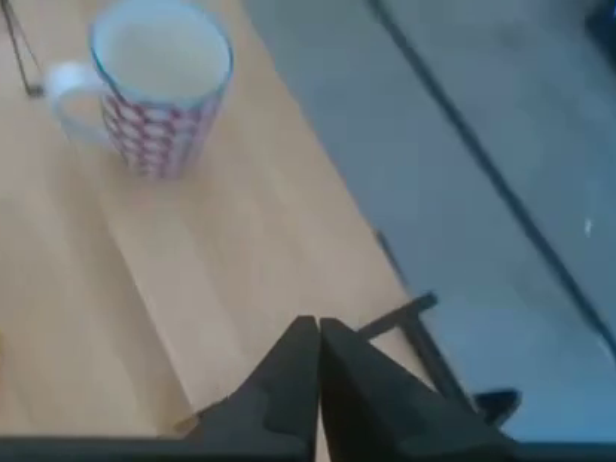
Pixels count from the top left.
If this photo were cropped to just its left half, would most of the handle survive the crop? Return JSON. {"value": "yes"}
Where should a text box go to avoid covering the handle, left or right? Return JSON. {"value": "right"}
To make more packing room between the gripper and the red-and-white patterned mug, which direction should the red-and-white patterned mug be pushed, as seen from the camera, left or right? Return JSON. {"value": "left"}
